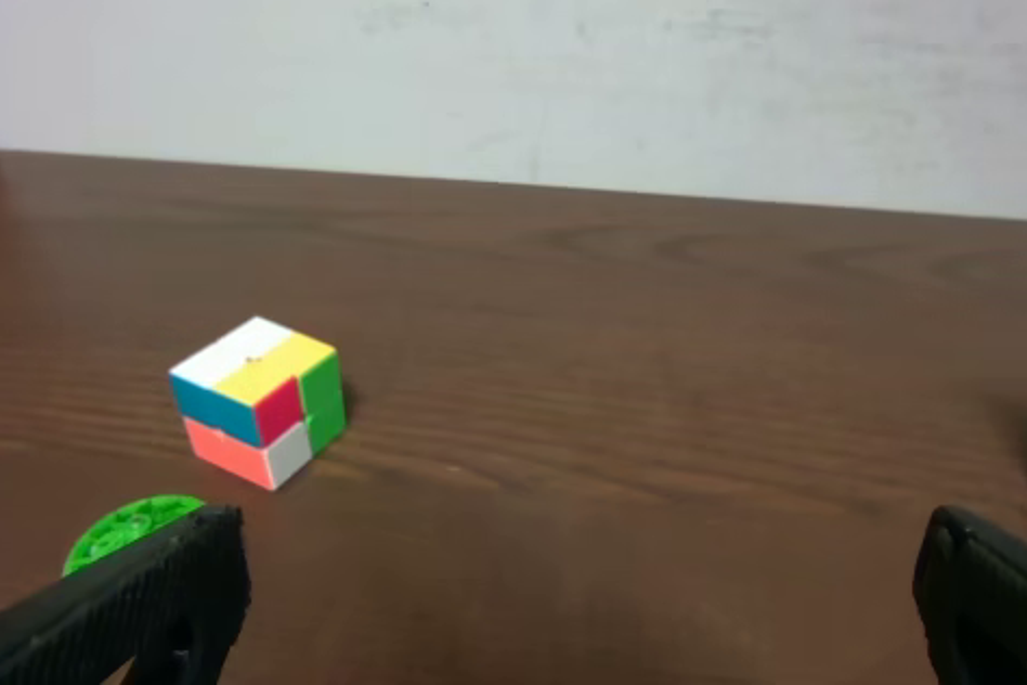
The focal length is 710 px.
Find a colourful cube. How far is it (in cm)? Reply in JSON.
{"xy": [256, 384], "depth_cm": 29.2}
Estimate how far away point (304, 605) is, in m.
0.266
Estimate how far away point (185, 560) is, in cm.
8.2
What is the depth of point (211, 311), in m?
0.430
